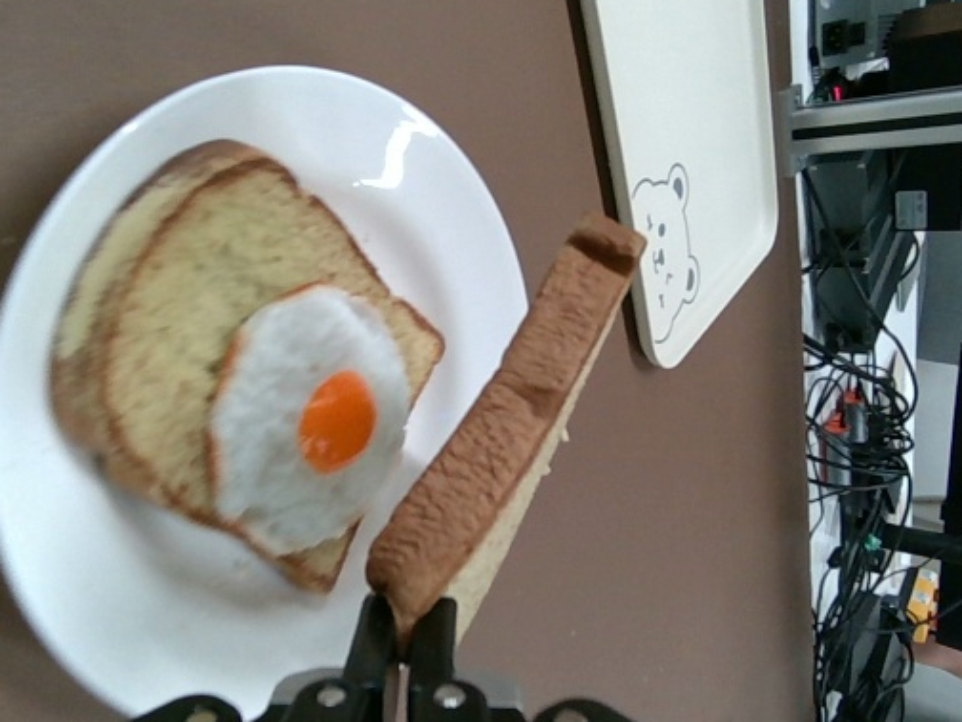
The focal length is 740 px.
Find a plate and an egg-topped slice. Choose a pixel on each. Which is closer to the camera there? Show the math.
Plate: at (96, 621), depth ≈ 20.3 cm
Egg-topped slice: at (249, 392), depth ≈ 22.4 cm
Comparison: 20.3 < 22.4
Closer: plate
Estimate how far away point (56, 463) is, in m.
0.194
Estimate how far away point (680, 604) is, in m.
0.606
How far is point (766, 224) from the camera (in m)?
0.662
